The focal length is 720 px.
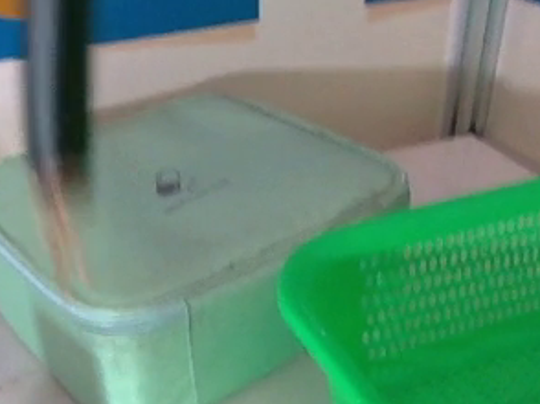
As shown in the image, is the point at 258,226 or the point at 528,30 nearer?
the point at 258,226

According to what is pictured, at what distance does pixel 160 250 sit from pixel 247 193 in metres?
0.083

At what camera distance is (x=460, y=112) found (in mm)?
803

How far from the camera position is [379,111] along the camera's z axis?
781 mm

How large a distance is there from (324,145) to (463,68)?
314 mm

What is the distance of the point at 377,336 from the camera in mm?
434

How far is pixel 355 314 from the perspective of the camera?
1.378ft

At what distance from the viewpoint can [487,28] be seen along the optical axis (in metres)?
0.759

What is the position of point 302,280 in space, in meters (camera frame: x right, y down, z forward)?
(0.017, 0.041, 0.380)

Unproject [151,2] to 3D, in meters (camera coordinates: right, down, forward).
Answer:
(-0.102, -0.169, 0.636)

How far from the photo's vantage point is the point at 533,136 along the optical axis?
742 millimetres

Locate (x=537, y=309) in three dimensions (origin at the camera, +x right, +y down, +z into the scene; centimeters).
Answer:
(17.5, 7.1, 48.0)

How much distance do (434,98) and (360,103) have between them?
0.089 metres

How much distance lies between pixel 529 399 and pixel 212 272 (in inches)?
8.00

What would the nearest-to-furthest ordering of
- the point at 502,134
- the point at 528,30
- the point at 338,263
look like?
the point at 338,263 < the point at 528,30 < the point at 502,134

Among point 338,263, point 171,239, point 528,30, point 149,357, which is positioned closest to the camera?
point 149,357

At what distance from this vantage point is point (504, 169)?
69.9cm

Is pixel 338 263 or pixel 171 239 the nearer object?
pixel 338 263

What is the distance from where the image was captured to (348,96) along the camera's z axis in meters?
0.758

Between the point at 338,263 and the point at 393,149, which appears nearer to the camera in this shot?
the point at 338,263

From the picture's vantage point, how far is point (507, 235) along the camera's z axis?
450 millimetres

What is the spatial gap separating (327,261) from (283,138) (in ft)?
0.551

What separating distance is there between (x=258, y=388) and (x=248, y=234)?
0.315 feet
